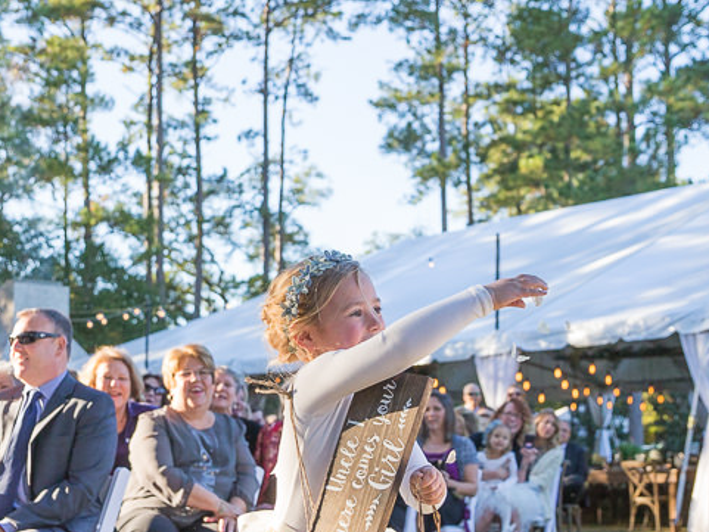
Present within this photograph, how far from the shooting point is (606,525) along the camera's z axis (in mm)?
15737

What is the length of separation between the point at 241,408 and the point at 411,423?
7.12 metres

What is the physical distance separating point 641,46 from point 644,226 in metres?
12.2

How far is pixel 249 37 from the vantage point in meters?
31.0

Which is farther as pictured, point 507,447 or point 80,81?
point 80,81

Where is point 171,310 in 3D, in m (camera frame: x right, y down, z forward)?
(-4.96, 1.23, 30.43)

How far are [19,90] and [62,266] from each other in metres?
5.61

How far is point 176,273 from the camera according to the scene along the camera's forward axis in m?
31.7

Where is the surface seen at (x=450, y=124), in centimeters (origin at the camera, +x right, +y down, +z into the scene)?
(258, -376, 3036)

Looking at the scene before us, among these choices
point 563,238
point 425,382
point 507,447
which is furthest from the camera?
point 563,238

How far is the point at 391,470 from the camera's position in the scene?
2596 mm

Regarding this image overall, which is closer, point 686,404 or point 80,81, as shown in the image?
point 686,404

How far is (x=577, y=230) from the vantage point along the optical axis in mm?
17817

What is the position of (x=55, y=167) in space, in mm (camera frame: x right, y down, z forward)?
(-8023, -2613, 30418)

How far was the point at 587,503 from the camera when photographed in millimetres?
16165

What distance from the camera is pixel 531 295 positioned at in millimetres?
2558

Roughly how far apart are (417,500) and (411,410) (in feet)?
0.73

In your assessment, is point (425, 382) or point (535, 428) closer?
point (425, 382)

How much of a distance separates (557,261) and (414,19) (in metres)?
15.2

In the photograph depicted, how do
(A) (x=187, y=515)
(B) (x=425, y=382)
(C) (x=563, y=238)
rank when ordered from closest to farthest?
(B) (x=425, y=382) < (A) (x=187, y=515) < (C) (x=563, y=238)

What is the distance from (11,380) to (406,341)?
7.69m

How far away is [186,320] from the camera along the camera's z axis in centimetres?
3248

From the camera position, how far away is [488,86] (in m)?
29.7
